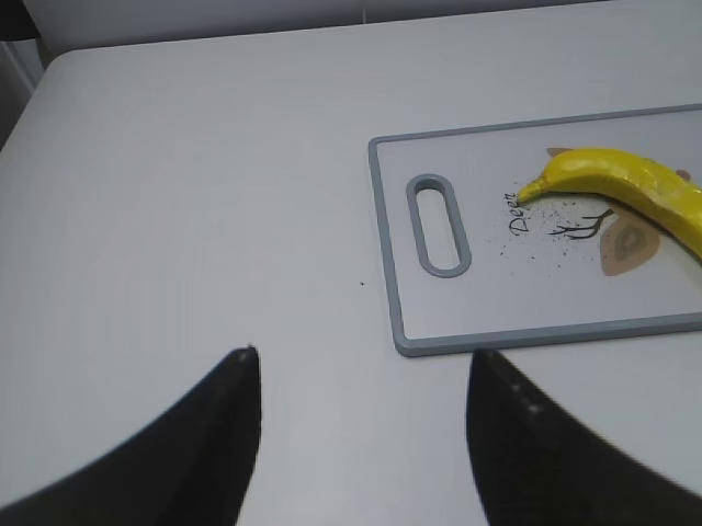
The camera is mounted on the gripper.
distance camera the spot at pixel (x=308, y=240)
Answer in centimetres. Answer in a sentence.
The z-distance from the camera to the spot at pixel (x=308, y=240) is 41.9 cm.
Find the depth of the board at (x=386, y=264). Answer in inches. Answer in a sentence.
Seen from the camera, the board at (x=386, y=264) lies at a depth of 15.6 in.
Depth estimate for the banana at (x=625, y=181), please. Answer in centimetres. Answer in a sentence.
From the lens, the banana at (x=625, y=181) is about 39.5 cm away.
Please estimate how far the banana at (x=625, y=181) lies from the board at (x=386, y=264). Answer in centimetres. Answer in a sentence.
The estimated distance from the board at (x=386, y=264) to the banana at (x=625, y=181) is 18.4 cm.
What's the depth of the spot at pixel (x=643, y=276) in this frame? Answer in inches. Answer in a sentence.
The camera is separated from the spot at pixel (x=643, y=276) by 14.7 in.
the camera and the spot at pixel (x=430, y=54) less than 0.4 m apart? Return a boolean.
false
